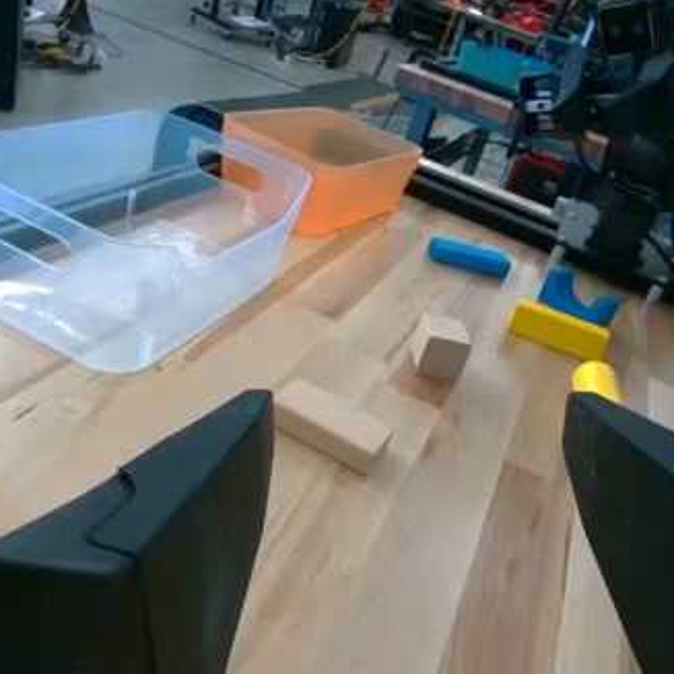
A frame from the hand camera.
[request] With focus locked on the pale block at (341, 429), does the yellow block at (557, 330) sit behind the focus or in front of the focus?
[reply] behind the focus
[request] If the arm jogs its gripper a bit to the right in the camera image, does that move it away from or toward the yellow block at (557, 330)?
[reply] toward
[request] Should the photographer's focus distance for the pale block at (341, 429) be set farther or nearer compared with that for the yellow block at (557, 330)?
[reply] nearer
